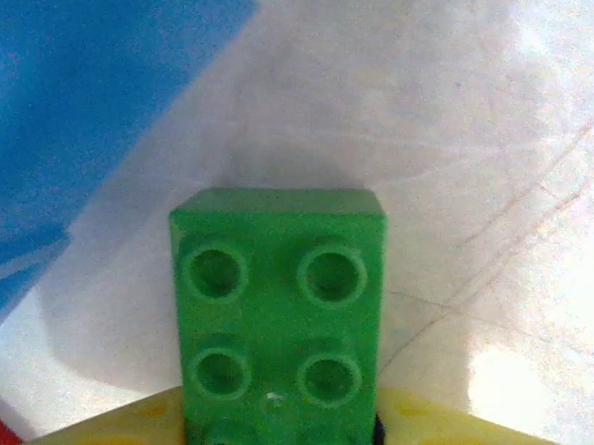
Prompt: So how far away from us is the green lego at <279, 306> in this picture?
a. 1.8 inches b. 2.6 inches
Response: b.

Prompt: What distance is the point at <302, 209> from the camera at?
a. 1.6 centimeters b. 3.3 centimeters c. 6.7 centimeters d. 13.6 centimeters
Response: c.

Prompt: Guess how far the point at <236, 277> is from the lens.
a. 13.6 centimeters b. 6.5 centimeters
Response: b.

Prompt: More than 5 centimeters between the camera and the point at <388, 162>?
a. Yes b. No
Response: a.

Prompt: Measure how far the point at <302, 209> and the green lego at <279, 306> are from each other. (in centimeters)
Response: 1.5 centimeters

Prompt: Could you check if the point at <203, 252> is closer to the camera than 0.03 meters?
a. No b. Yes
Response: a.

